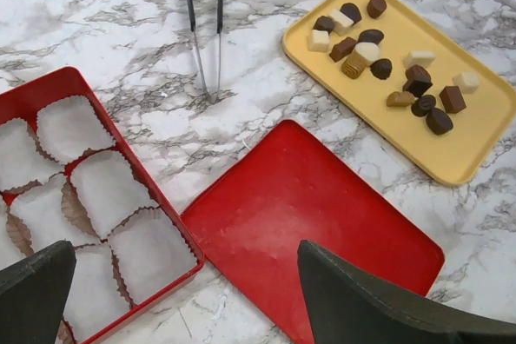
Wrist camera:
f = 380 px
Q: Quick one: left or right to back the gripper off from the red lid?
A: Left.
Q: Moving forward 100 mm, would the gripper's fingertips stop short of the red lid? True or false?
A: True.
